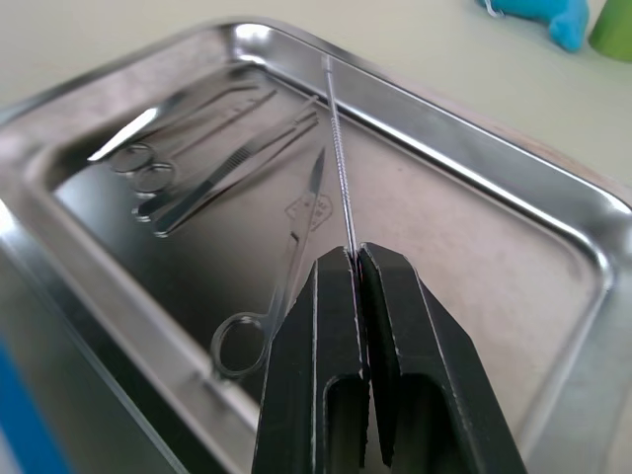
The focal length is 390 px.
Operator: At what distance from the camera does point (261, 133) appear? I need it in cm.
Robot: Around 22.7 centimeters
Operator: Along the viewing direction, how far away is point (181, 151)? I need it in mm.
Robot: Around 214 millimeters
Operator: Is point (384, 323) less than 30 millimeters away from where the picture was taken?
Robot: No
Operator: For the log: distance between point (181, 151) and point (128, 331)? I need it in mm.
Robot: Around 109 millimeters
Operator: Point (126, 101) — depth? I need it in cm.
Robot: Around 22.6 centimeters
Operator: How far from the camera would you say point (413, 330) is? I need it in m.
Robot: Around 0.064 meters
